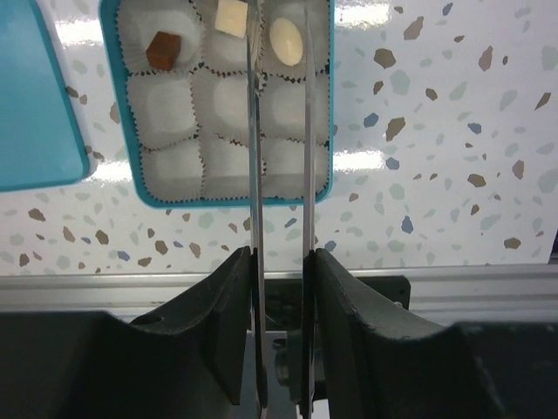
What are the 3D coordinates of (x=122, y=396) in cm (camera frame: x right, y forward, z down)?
(-1.9, 3.9, 2.1)

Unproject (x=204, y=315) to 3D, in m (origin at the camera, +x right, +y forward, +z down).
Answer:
(-0.018, 0.075, 0.022)

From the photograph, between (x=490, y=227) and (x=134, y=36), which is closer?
(x=134, y=36)

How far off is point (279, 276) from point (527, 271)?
0.957 feet

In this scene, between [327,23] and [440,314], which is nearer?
[327,23]

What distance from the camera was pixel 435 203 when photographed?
373mm

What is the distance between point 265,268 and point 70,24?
12.39 inches

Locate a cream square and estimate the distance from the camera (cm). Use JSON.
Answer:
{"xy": [232, 16], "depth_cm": 29.4}

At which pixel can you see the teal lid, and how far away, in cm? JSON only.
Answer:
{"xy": [35, 96], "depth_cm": 34.1}

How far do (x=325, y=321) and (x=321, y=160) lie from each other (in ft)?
0.822

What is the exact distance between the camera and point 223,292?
0.305 feet

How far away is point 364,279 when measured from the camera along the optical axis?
16.06 inches

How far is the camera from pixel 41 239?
0.406m

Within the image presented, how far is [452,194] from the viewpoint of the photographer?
14.48 inches

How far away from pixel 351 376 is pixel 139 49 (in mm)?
343

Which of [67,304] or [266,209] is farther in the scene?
[67,304]

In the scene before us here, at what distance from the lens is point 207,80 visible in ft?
1.026

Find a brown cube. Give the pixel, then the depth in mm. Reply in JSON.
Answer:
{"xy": [162, 50], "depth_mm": 295}

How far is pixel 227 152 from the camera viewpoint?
34.7 cm

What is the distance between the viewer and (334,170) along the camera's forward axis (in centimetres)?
36.3
